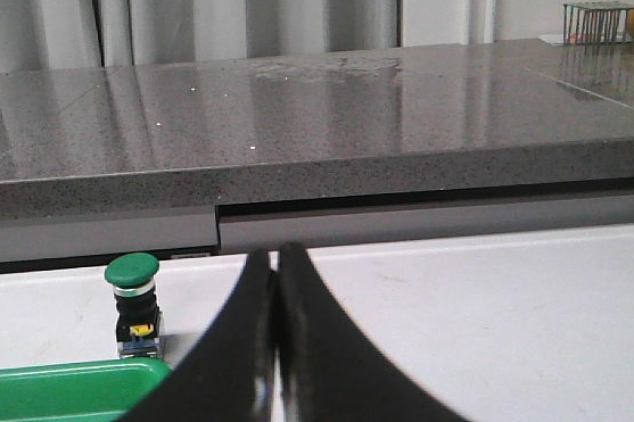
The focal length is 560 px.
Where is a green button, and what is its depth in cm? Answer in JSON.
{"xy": [131, 269], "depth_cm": 40.1}
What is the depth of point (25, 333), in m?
0.461
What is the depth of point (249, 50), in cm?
111.8
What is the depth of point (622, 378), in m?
0.376
